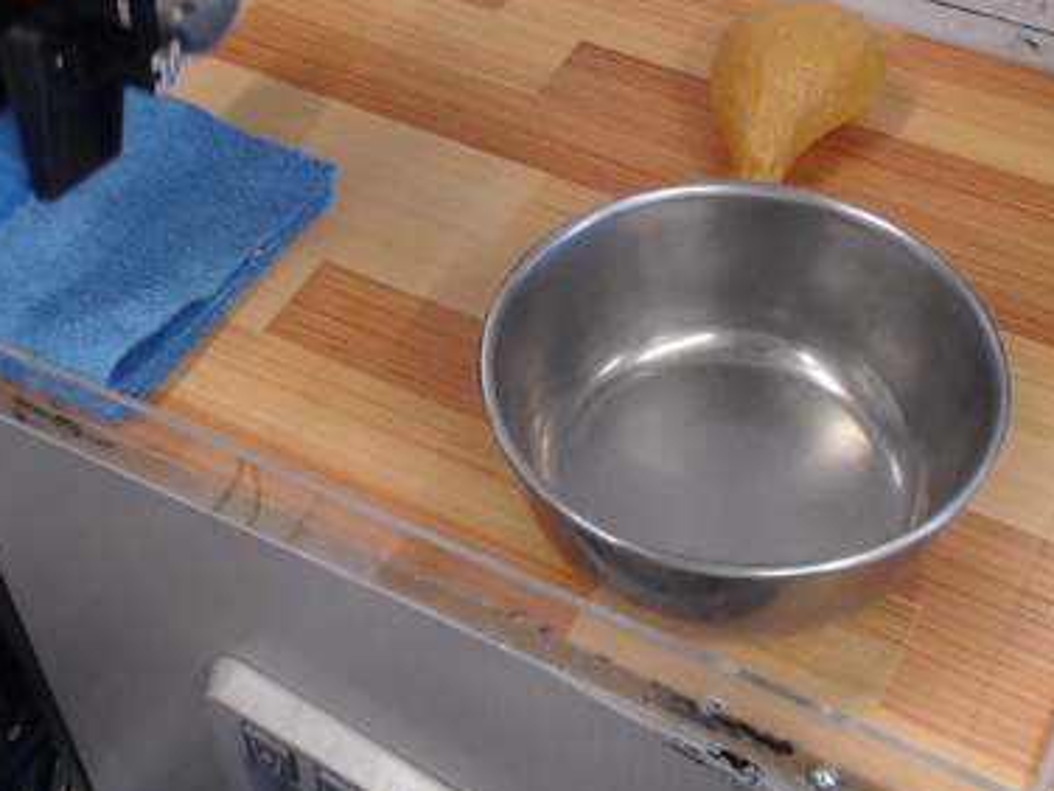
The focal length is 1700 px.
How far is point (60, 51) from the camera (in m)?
0.40
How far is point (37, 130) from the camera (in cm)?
41.5
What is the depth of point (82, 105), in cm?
42.8
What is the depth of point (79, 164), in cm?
43.4
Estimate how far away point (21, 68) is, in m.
0.40
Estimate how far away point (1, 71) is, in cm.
44.7
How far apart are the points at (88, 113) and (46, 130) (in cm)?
1.9
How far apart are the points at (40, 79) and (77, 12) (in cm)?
1.8
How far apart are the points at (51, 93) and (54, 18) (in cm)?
1.8
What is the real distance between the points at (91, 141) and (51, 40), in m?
0.04
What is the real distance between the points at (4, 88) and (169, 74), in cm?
7.0
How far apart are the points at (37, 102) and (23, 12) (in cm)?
2.2
